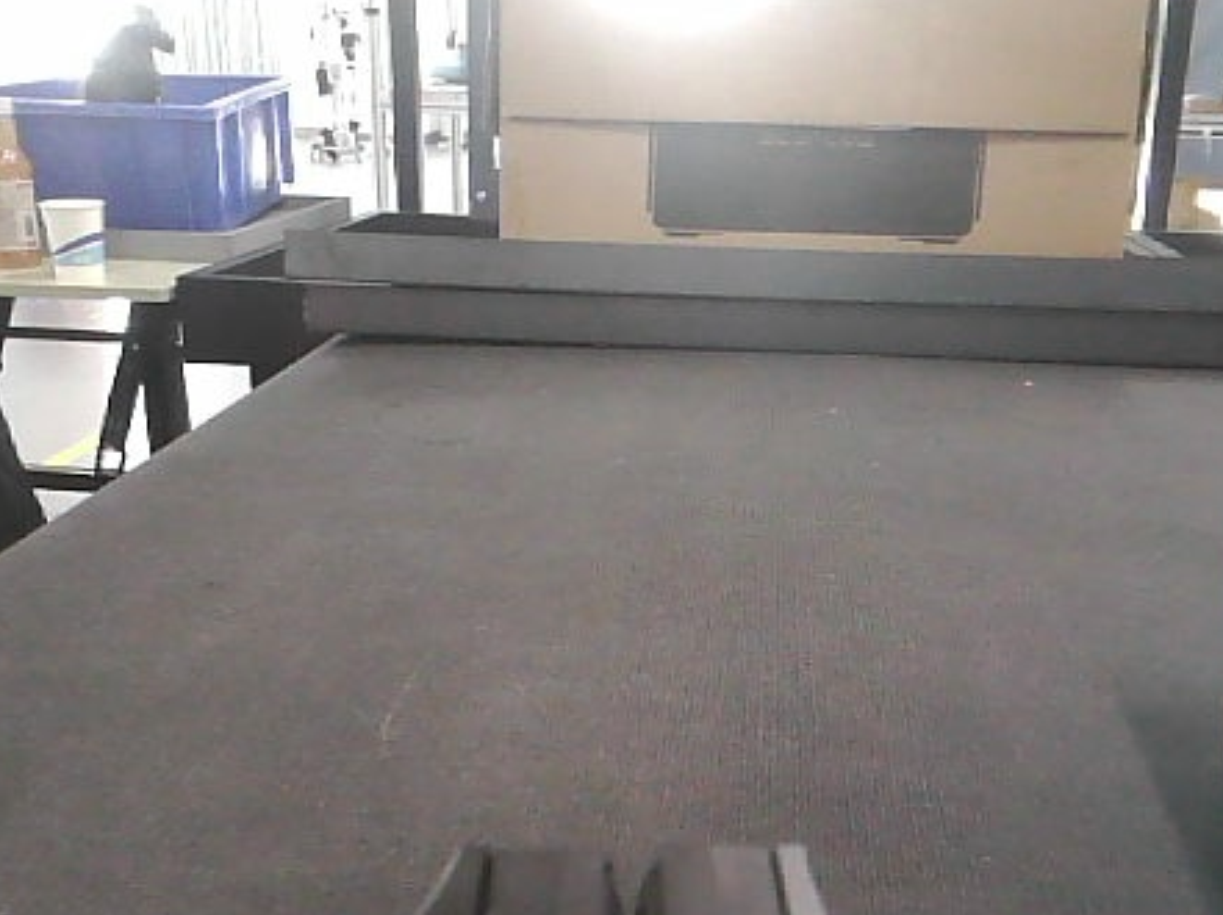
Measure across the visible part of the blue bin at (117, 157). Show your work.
Actual size ≈ 13.5 cm
Opposite edges: (117, 103), (117, 225)
Size in pixels = 225 − 103 = 122 px
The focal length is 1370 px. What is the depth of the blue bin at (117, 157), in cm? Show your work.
Depth = focal length × actual size ÷ size in pixels = 1370 × 13.5 ÷ 122 = 151.6 cm
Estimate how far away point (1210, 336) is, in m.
0.98
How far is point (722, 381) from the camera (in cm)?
93.4
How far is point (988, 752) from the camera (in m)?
0.46
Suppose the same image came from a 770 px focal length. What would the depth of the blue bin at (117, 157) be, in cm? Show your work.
Depth = focal length × actual size ÷ size in pixels = 770 × 13.5 ÷ 122 = 85.2 cm
